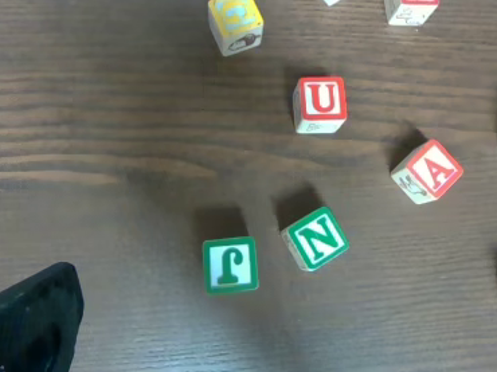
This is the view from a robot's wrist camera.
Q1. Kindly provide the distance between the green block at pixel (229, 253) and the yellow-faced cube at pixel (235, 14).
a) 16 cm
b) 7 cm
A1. a

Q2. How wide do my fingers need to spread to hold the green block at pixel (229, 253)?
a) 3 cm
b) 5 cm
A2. a

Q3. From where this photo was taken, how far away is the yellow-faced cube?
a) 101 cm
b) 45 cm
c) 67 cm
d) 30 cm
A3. d

